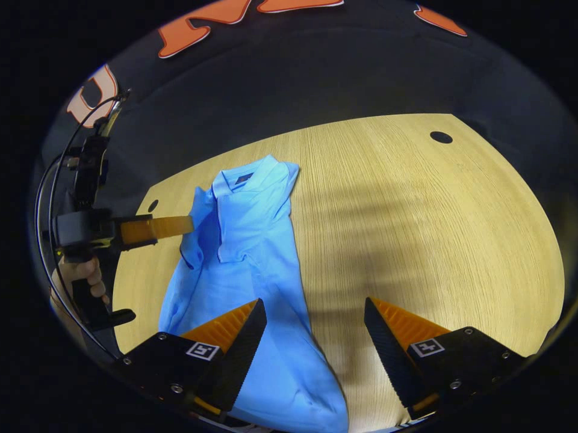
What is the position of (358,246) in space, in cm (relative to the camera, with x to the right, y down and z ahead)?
(8.7, 4.2, 22.8)

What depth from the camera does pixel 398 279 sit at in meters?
0.18

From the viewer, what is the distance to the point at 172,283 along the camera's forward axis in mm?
290

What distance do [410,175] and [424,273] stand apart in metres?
0.18

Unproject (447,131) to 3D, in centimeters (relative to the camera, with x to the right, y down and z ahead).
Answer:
(36.7, -23.8, 29.8)

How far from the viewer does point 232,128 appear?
44.8 centimetres

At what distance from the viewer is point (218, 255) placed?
27.8 centimetres

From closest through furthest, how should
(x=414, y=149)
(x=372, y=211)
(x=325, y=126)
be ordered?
(x=372, y=211), (x=414, y=149), (x=325, y=126)

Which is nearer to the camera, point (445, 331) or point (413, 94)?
point (445, 331)

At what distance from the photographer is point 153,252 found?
375 millimetres

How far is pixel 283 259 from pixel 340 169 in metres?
0.20

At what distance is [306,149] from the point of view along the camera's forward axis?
399mm

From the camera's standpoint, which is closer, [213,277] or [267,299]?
[267,299]

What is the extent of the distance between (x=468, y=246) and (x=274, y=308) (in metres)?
0.27

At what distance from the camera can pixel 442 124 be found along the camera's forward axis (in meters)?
0.32

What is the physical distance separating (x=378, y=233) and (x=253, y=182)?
9.69 inches

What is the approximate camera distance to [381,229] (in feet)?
0.75

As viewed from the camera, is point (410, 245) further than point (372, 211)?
No

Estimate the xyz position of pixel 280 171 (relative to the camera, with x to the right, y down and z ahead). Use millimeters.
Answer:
(-16, -88, 325)

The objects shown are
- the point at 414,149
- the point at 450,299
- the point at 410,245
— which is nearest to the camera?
the point at 450,299

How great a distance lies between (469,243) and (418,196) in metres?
0.11

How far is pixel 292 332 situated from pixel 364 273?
116mm

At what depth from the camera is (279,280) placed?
0.757 feet
